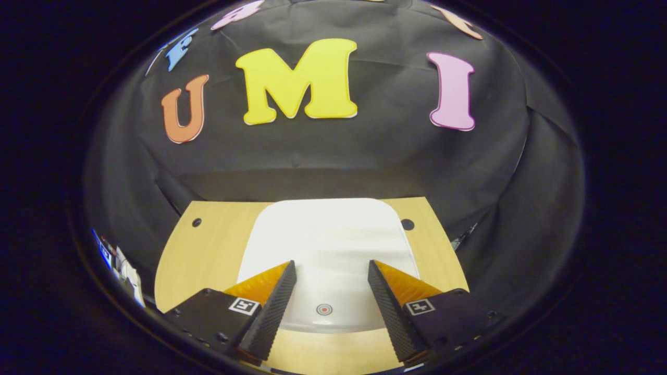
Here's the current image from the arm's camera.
Of the white lid at pixel (328, 234) and the spot at pixel (337, 159), the one with the larger depth is the spot at pixel (337, 159).
Measured from the camera, the spot at pixel (309, 224) is 8.7 inches away.
Looking through the camera, the spot at pixel (268, 252) is about 7.3 inches away.
The picture puts the spot at pixel (403, 122) at a depth of 16.4 inches.
The picture puts the spot at pixel (230, 248) at a depth of 18.4 inches.
The camera depth at the spot at pixel (197, 199) is 25.9 inches.
